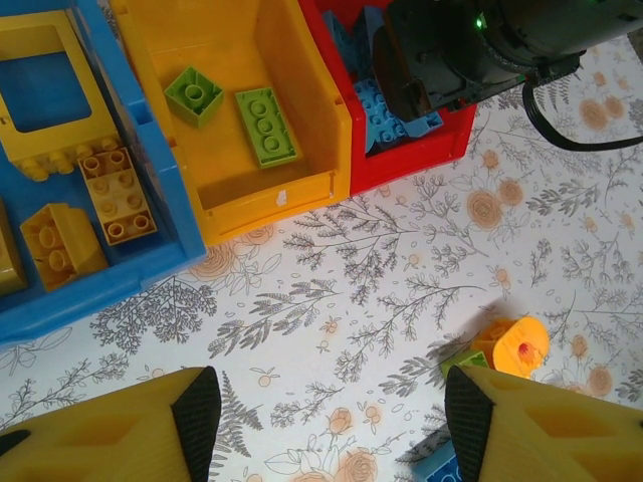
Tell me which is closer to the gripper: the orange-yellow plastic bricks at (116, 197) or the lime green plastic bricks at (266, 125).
the orange-yellow plastic bricks
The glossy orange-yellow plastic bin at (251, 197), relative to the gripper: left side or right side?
left
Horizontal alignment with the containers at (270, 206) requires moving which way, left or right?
left
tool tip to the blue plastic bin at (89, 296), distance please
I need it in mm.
180 mm
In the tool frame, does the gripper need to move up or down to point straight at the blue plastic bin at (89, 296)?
down
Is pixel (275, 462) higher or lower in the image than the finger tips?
lower
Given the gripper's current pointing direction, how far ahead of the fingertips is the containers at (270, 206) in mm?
189 mm
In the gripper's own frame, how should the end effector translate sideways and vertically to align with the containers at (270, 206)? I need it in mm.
left: 41 mm / down: 26 mm
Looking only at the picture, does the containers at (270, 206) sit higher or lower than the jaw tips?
higher
